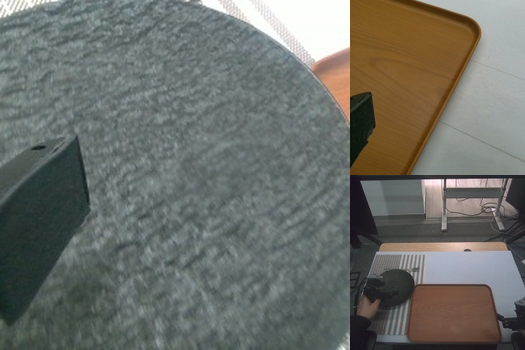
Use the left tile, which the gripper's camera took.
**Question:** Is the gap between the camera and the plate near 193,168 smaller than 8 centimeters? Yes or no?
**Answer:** no

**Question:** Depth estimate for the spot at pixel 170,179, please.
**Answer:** 15.5 centimeters

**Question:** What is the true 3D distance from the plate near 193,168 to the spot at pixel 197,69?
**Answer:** 6.0 centimeters

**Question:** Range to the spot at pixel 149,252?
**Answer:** 14.0 centimeters

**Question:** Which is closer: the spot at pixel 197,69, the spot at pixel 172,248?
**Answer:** the spot at pixel 172,248

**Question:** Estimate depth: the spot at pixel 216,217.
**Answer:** 14.7 centimeters

